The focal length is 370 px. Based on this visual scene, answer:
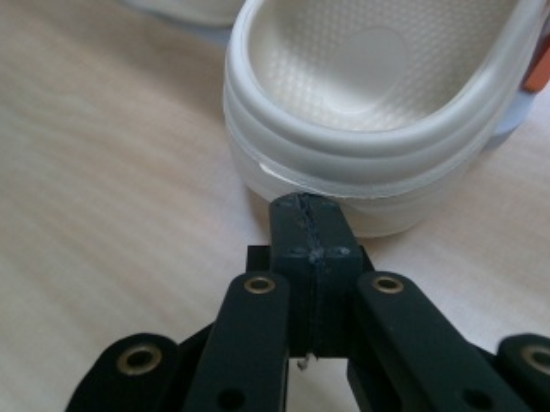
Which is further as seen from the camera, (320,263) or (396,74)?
(396,74)

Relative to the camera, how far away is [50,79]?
0.188 m

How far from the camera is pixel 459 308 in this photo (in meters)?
0.132

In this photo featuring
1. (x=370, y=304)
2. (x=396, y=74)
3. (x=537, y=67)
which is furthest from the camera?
(x=537, y=67)

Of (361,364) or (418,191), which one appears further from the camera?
(418,191)

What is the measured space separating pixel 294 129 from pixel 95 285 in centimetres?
10.3

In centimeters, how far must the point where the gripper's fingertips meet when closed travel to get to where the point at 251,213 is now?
4.3

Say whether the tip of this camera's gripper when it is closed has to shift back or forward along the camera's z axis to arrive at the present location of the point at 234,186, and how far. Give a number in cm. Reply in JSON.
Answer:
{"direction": "forward", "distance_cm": 4.4}

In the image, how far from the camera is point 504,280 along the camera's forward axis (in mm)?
135

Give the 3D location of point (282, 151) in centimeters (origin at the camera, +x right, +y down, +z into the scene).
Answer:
(0.2, -1.4, 10.0)

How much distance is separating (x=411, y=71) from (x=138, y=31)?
148 millimetres

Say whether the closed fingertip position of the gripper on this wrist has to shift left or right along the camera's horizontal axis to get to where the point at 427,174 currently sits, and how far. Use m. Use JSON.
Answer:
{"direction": "right", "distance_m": 0.036}

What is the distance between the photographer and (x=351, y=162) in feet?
0.308

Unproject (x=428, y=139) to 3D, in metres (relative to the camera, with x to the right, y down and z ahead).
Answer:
(0.037, -0.016, 0.091)

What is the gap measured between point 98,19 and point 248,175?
0.495ft

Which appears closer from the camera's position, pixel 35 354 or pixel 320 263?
pixel 320 263

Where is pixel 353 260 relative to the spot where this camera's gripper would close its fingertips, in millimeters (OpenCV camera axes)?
(9, 3, -33)

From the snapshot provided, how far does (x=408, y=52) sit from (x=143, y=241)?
0.398 feet

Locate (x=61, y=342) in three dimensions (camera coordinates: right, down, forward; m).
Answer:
(-0.079, 0.050, 0.135)

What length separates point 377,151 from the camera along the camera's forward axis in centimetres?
9.1

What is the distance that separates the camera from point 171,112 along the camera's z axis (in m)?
0.175

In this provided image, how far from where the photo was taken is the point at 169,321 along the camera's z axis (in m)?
0.136

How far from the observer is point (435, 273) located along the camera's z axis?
13.7 cm

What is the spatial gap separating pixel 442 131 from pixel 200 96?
120 millimetres

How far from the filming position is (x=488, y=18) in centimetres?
11.2

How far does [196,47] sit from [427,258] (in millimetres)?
149

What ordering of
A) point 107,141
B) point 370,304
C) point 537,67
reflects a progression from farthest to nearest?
point 107,141 > point 537,67 > point 370,304
